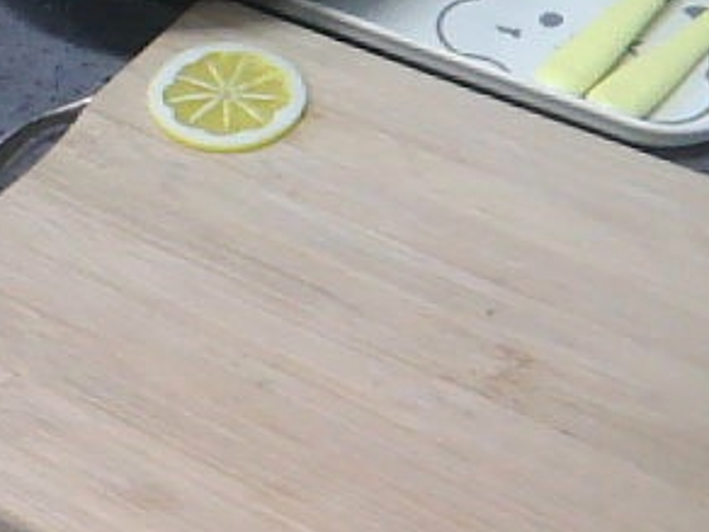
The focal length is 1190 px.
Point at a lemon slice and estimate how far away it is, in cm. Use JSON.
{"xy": [229, 95], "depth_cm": 43.4}
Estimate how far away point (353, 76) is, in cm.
44.5
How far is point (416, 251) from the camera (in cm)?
39.3
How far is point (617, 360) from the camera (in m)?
0.365
